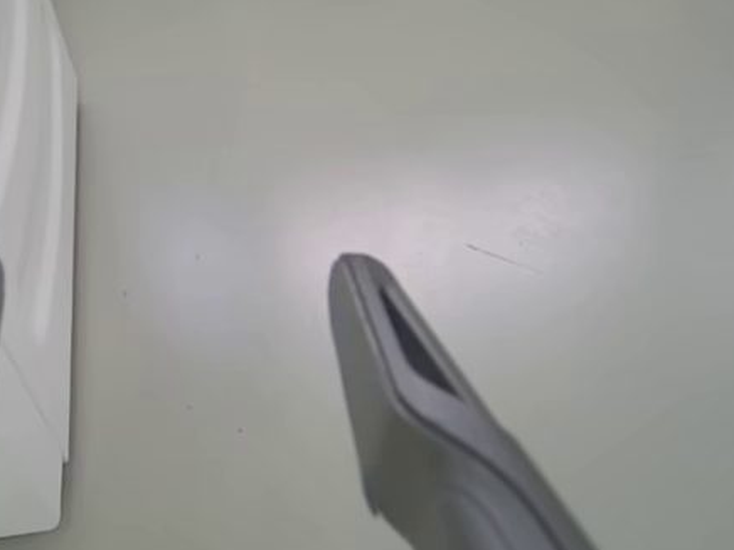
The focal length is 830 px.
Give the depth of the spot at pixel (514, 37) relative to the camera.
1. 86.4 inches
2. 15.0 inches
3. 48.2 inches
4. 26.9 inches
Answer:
4. 26.9 inches
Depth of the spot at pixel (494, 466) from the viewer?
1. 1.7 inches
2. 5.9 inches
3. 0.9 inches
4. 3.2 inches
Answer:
4. 3.2 inches
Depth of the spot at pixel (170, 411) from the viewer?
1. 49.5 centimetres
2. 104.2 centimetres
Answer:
1. 49.5 centimetres
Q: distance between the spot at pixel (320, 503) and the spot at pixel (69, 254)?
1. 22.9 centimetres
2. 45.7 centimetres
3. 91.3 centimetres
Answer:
1. 22.9 centimetres
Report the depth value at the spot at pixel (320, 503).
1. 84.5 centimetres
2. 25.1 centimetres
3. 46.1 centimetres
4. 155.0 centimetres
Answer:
3. 46.1 centimetres
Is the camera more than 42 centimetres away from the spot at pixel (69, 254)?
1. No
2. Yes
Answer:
2. Yes
